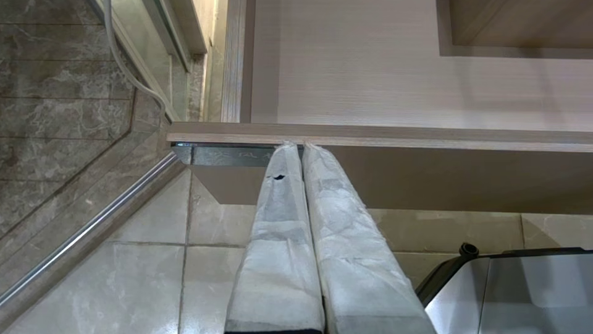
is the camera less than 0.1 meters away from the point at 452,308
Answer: no
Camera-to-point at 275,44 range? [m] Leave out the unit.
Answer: 0.322
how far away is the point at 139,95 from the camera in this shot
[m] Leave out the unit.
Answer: 0.477
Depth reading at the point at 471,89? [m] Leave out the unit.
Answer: 0.321
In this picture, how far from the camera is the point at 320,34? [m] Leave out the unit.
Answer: 0.326
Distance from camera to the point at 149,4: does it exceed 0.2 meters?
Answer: yes
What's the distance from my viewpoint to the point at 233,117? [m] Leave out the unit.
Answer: 0.222
